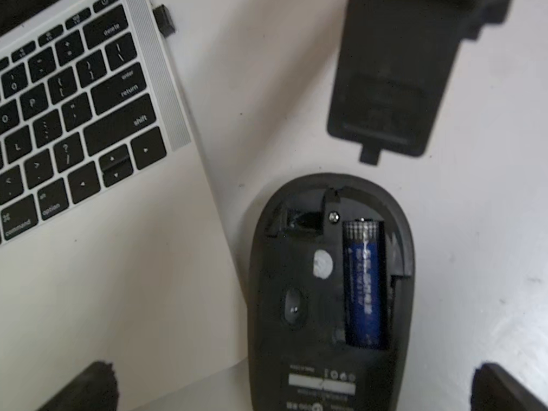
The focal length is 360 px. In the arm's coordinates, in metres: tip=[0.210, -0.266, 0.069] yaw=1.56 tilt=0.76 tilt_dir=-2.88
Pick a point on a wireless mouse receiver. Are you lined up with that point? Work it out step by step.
Wireless mouse receiver: pixel (164, 20)
Going straight down, the gripper lands at: (323, 353)
Error right in the picture ~ -0.085 m
Error up in the picture ~ 0.152 m
Picture right, in the arm's axes = (cos(yaw), sin(yaw)) = (cos(1.56), sin(1.56)) = (0.011, 1.000)
Picture up, in the arm's axes = (-sin(yaw), cos(yaw)) = (-1.000, 0.011)
Move = error right * picture right + error up * picture up = -0.085 * (0.011, 1.000) + 0.152 * (-1.000, 0.011) = (-0.153, -0.083) m
Goal = tip + move = (0.210, -0.266) + (-0.153, -0.083) = (0.057, -0.349) m
Length of the move = sqrt((-0.153)**2 + (-0.083)**2) = 0.174 m
Lined up (within 0.02 m)? 0.174 >= 0.02, so no
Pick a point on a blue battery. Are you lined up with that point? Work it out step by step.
Blue battery: pixel (365, 280)
Going straight down, the gripper lands at: (323, 353)
Error right in the picture ~ 0.017 m
Error up in the picture ~ 0.023 m
Picture right, in the arm's axes = (cos(yaw), sin(yaw)) = (cos(1.56), sin(1.56)) = (0.011, 1.000)
Picture up, in the arm's axes = (-sin(yaw), cos(yaw)) = (-1.000, 0.011)
Move = error right * picture right + error up * picture up = 0.017 * (0.011, 1.000) + 0.023 * (-1.000, 0.011) = (-0.023, 0.017) m
Goal = tip + move = (0.210, -0.266) + (-0.023, 0.017) = (0.187, -0.249) m
Length of the move = sqrt((-0.023)**2 + 0.017**2) = 0.029 m
Lined up (within 0.02 m)? 0.029 >= 0.02, so no
